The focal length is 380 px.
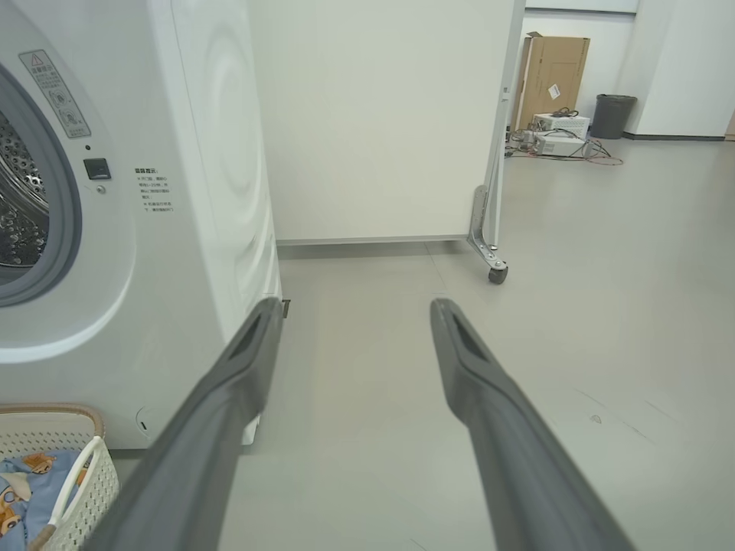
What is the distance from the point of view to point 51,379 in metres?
0.45

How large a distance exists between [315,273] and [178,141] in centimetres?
74.5

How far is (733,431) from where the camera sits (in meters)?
0.63

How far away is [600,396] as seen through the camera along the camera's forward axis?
0.70 m

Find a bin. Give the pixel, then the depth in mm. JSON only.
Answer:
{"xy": [612, 115], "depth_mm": 2599}

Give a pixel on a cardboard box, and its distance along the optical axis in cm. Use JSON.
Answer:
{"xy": [552, 76], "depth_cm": 270.0}

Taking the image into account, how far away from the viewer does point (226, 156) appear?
0.49m

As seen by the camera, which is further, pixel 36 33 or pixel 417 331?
pixel 417 331

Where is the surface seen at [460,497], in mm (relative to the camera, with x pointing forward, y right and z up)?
(522, 134, -320)

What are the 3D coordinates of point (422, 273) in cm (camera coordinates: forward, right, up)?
(108.4, 15.4, 0.6)

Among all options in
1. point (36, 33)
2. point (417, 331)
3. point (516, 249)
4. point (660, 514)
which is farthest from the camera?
point (516, 249)

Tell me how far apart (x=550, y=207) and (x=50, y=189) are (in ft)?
5.25

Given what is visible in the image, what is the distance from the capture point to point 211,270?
410 millimetres

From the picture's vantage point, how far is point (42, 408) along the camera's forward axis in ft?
1.50

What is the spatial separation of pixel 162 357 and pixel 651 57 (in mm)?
3113

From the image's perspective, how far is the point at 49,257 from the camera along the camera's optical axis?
1.280 feet

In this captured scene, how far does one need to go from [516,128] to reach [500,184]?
6.680 ft

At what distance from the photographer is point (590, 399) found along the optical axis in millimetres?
690

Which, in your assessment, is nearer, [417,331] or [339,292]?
[417,331]
